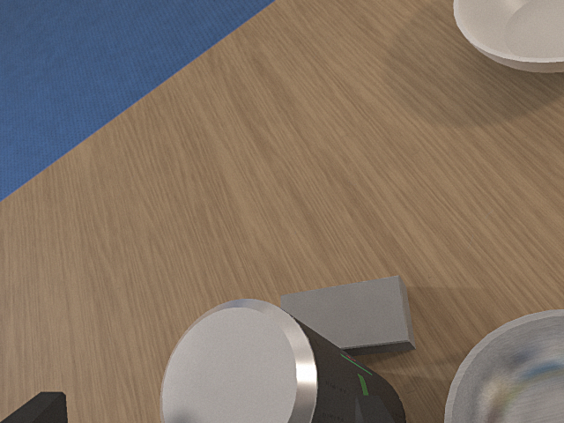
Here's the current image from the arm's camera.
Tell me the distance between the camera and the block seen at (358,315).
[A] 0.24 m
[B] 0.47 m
[A] 0.24 m
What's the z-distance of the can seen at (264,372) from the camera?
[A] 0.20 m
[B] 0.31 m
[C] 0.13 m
[C] 0.13 m
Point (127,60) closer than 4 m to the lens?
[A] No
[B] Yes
[B] Yes
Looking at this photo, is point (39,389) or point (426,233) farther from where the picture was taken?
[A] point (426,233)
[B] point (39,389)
[B] point (39,389)
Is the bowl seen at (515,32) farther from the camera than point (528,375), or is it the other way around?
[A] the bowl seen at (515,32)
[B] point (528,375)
[A] the bowl seen at (515,32)
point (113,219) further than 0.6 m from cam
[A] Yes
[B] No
[B] No
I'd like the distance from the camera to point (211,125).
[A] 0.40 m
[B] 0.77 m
[A] 0.40 m
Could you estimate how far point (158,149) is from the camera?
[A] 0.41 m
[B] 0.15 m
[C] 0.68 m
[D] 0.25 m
[A] 0.41 m
